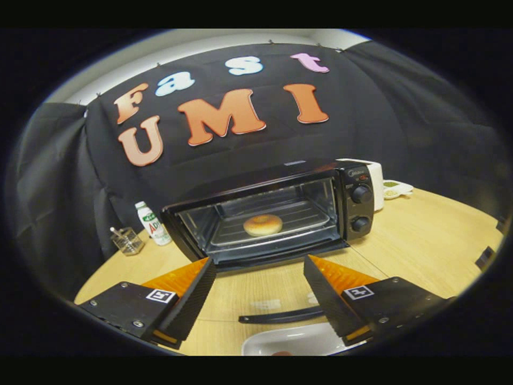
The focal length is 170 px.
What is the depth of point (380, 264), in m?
0.224
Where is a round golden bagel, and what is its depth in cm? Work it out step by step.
Location: (263, 224)
Edge pixels: (243, 229), (282, 221)
Span in the image = √((282 − 243)² + (229 − 221)²) = 40 px
Real span ≈ 7.8 cm
Distance from the camera = focal length × real span ÷ span in the image = 170 × 7.8 ÷ 40 = 33.1 cm
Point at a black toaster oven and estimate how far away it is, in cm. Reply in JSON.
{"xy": [281, 212], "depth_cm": 41.4}
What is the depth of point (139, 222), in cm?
90.9
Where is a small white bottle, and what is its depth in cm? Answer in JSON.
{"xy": [153, 222], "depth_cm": 49.1}
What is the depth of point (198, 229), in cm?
32.6
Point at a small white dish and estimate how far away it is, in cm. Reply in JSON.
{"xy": [397, 189], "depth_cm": 45.5}
